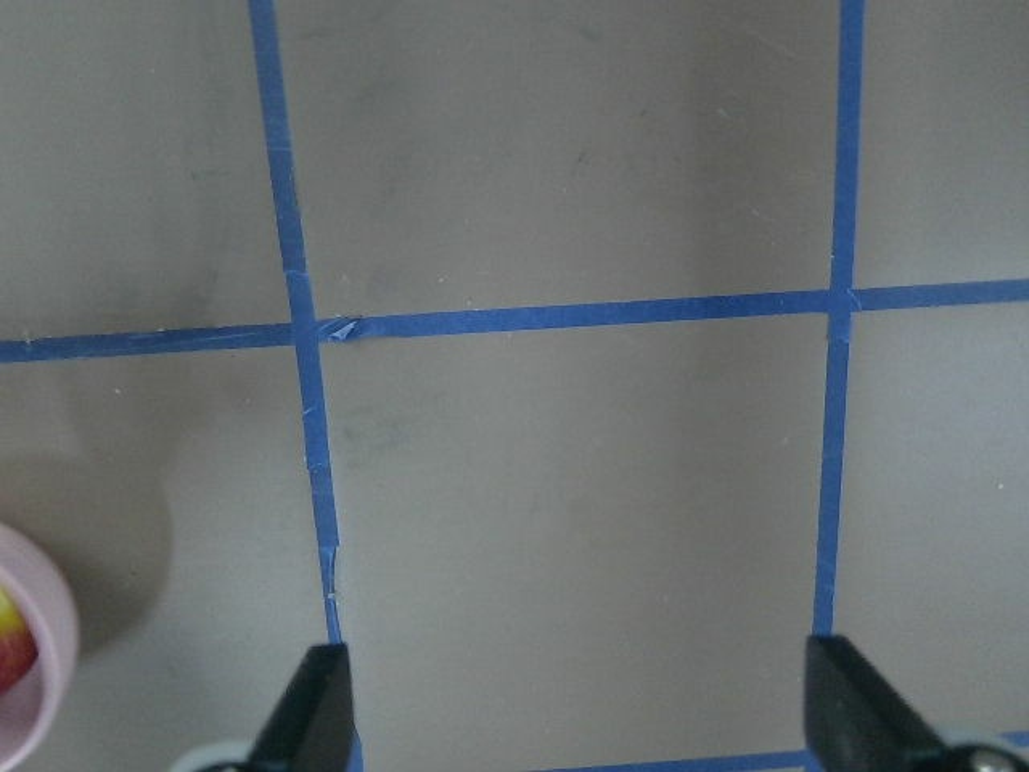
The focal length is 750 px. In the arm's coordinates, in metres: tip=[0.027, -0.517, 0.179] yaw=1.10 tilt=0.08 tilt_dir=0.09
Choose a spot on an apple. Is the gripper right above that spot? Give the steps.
Apple: at (20, 652)
Going straight down, the gripper lands at: (530, 449)
Offset right in the picture ~ -0.221 m
Offset up in the picture ~ -0.077 m
Picture right, in the arm's axes = (cos(yaw), sin(yaw)) = (cos(1.10), sin(1.10)) = (0.454, 0.891)
Picture up, in the arm's axes = (-sin(yaw), cos(yaw)) = (-0.891, 0.454)
Move = offset right * picture right + offset up * picture up = -0.221 * (0.454, 0.891) + (-0.077) * (-0.891, 0.454) = (-0.032, -0.232) m
Goal = tip + move = (0.027, -0.517) + (-0.032, -0.232) = (-0.005, -0.749) m
Length of the move = sqrt((-0.032)**2 + (-0.232)**2) = 0.234 m
Lined up (within 0.02 m)? 0.234 >= 0.02, so no
